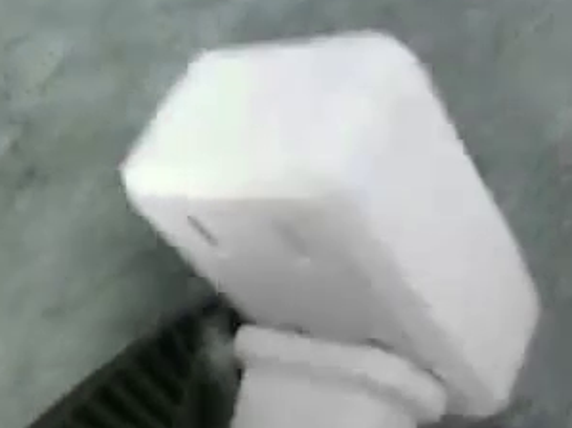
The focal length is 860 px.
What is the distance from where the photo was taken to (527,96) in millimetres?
132

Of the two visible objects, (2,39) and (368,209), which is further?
(2,39)

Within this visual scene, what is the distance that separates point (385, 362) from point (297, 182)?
1.09 inches

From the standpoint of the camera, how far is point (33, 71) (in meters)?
0.12

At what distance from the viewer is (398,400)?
0.11 meters

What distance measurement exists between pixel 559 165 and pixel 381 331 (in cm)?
4.9

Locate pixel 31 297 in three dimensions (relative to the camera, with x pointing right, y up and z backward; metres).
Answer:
(-0.034, -0.011, -0.119)

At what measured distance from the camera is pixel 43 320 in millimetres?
119

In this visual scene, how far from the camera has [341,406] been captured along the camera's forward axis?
0.10m

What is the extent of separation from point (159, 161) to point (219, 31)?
2.7cm

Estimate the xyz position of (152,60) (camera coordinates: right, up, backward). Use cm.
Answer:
(-1.9, 2.2, -12.1)

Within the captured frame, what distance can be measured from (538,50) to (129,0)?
0.206 ft

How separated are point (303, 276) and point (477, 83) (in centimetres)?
5.0

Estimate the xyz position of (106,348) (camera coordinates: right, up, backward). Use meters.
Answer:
(-0.025, -0.019, -0.121)

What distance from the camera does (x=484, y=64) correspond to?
0.430 feet

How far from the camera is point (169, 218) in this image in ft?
0.34

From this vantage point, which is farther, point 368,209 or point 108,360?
point 108,360

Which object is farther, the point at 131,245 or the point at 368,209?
the point at 131,245

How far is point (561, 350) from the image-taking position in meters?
0.13

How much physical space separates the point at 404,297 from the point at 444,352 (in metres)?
0.01

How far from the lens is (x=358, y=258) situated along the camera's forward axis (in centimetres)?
9.4
